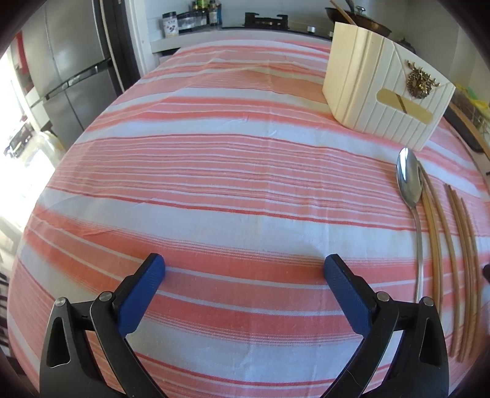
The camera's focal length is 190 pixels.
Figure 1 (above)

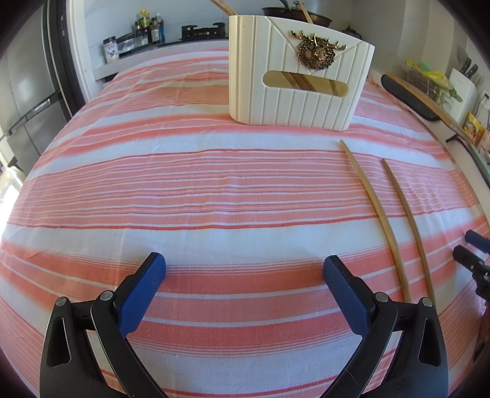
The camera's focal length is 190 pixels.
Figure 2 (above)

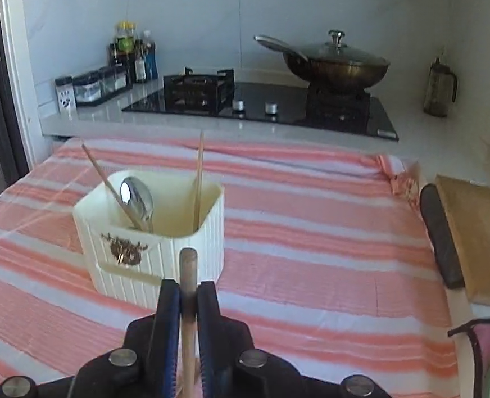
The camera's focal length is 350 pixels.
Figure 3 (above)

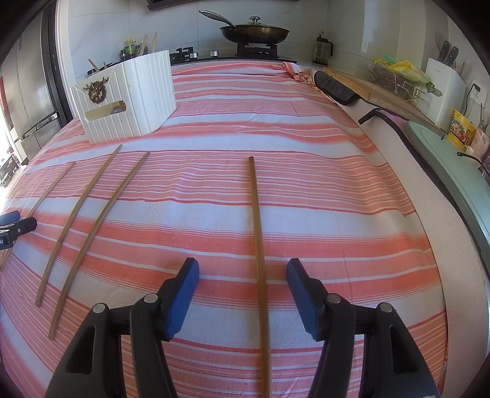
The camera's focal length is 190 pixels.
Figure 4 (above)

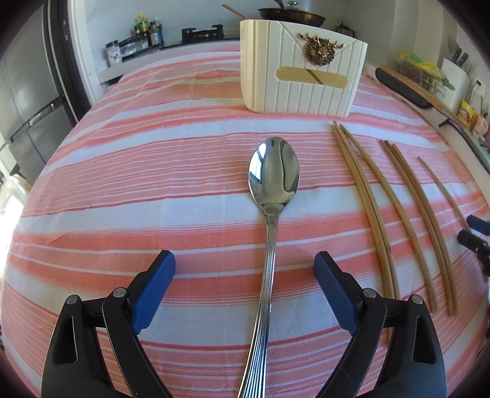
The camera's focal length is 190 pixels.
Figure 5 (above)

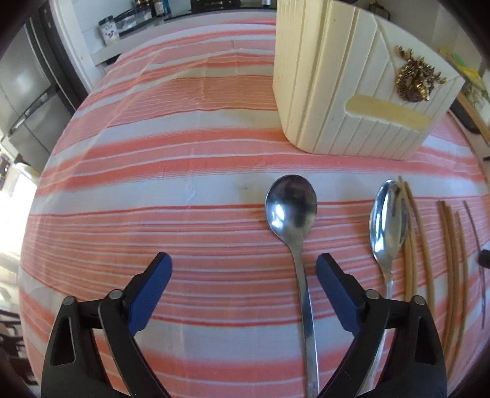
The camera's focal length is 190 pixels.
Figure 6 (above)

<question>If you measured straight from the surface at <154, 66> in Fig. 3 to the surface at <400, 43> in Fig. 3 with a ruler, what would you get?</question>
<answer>Just about 37.3 inches.</answer>
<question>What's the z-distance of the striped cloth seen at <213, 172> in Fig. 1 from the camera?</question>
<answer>5.8 inches from the camera.</answer>
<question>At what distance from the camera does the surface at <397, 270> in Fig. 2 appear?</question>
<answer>Approximately 4.0 inches.</answer>
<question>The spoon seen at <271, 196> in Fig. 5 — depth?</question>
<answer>I'd estimate 5.2 inches.</answer>
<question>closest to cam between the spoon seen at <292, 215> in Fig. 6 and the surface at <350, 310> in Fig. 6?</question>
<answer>I'd say the surface at <350, 310> in Fig. 6.</answer>
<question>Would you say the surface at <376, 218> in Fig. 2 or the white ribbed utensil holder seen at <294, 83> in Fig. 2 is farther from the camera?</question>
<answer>The white ribbed utensil holder seen at <294, 83> in Fig. 2 is deeper.</answer>
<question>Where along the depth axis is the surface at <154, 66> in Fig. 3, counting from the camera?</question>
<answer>The camera is 50.2 inches from the surface at <154, 66> in Fig. 3.</answer>
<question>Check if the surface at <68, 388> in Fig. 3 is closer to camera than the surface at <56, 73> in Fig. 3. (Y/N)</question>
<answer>Y</answer>
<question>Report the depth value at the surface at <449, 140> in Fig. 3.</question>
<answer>Depth: 32.4 inches.</answer>
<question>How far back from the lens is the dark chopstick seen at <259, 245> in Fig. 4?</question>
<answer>The depth is 5.2 inches.</answer>
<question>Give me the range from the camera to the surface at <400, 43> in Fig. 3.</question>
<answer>Its depth is about 41.7 inches.</answer>
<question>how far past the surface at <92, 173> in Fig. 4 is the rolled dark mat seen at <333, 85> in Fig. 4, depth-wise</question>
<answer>Approximately 4.8 inches.</answer>
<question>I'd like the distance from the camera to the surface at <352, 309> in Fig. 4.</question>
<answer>2.5 inches from the camera.</answer>
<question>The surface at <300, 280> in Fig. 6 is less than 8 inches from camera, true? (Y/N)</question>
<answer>Y</answer>
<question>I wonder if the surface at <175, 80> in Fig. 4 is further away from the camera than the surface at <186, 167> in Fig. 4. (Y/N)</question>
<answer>Y</answer>
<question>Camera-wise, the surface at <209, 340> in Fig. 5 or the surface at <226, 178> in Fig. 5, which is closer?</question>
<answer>It's the surface at <209, 340> in Fig. 5.</answer>
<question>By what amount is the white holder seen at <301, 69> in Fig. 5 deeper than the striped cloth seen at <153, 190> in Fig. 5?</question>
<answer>Looks like 0.9 inches.</answer>
